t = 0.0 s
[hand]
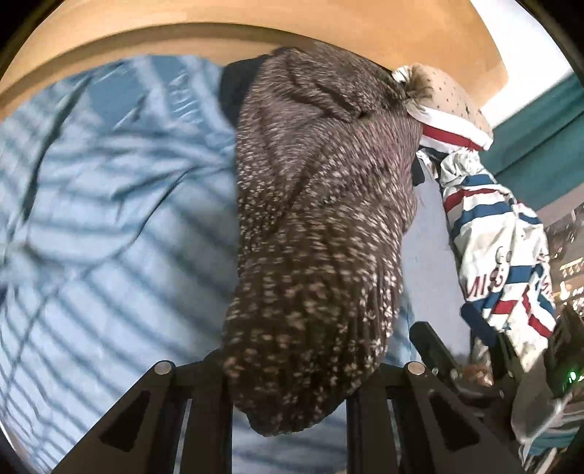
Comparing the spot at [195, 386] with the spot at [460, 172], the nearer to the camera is the spot at [195, 386].
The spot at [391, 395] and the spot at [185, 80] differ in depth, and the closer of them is the spot at [391, 395].
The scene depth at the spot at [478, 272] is 375 millimeters.
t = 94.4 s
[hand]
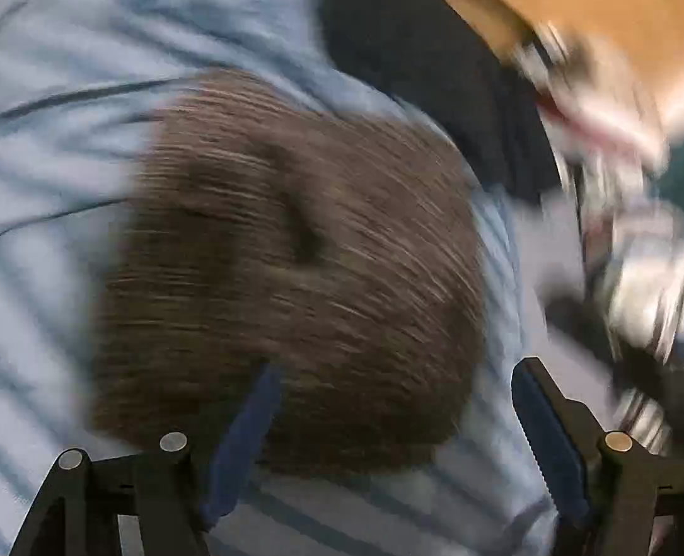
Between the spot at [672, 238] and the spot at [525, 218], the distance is 297 millimeters.
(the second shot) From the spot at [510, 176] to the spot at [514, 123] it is 87 millimeters.
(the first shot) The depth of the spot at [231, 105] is 266 millimeters.
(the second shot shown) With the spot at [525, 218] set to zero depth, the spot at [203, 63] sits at -194 millimeters.
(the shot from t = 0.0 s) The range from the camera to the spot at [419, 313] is 324 millimeters.
